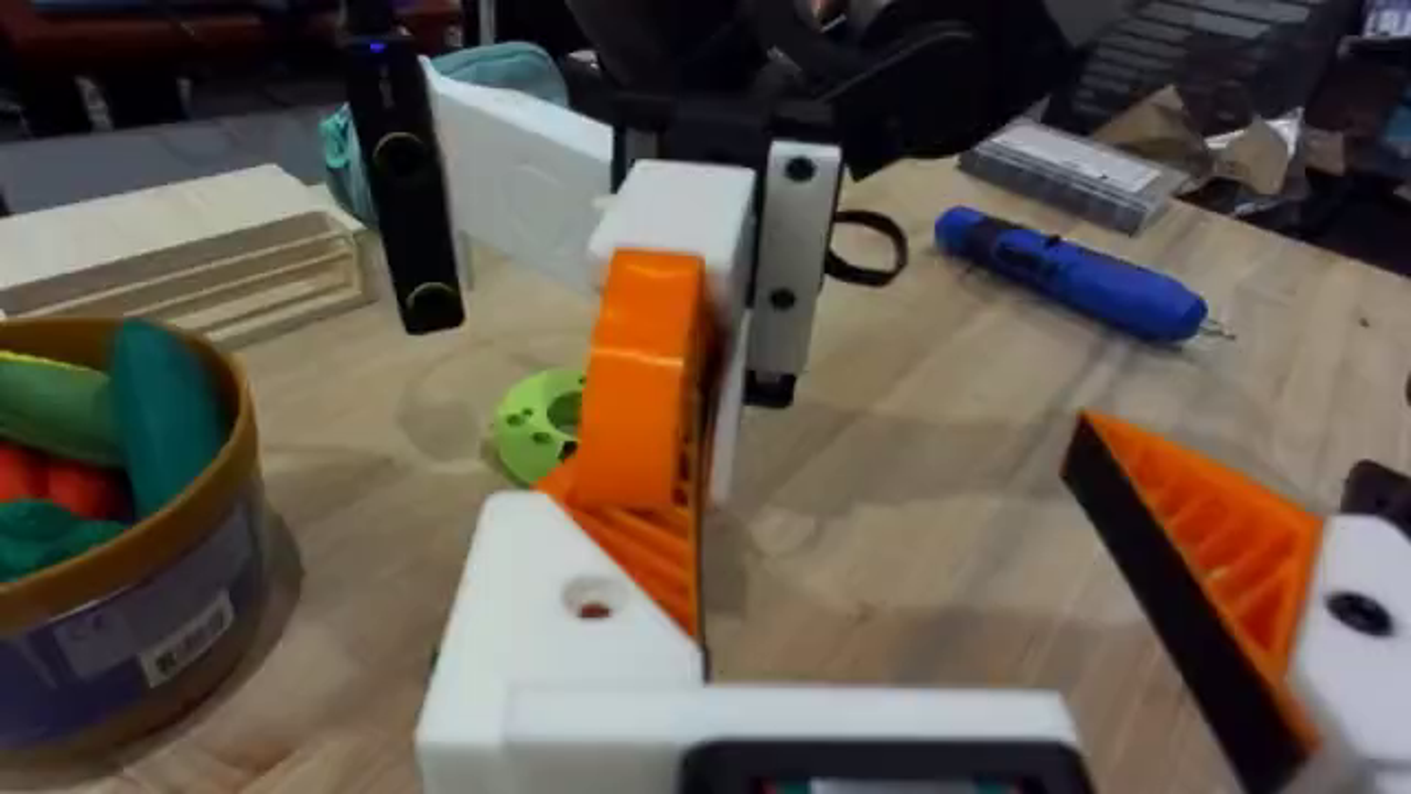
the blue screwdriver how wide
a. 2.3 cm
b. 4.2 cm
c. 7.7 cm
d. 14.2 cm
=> b
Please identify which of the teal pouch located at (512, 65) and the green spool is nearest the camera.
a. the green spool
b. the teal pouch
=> a
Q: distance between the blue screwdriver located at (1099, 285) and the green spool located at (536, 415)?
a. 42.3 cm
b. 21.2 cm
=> a
